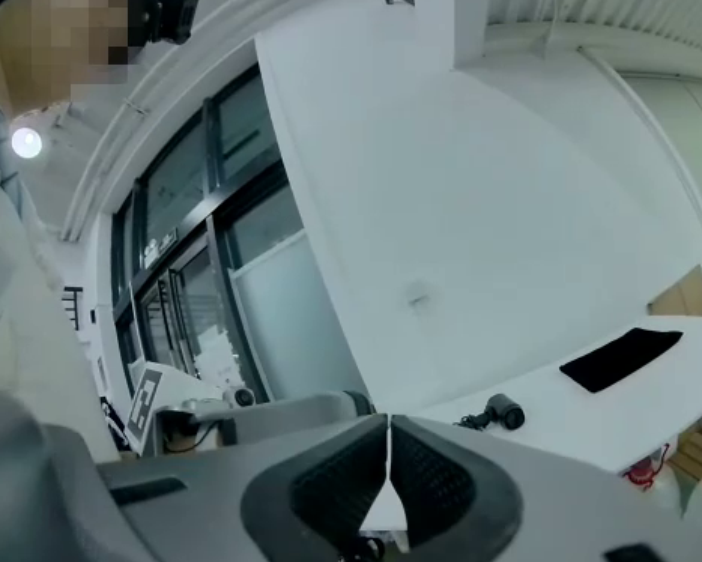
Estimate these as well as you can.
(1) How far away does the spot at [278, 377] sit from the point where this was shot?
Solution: 1.614 m
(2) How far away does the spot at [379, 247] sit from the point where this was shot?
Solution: 1.053 m
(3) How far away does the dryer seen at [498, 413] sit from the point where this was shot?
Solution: 0.457 m
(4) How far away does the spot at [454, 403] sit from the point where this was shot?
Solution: 0.771 m
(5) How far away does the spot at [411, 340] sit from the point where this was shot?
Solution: 0.954 m
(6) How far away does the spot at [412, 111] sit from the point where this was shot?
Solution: 1.075 m
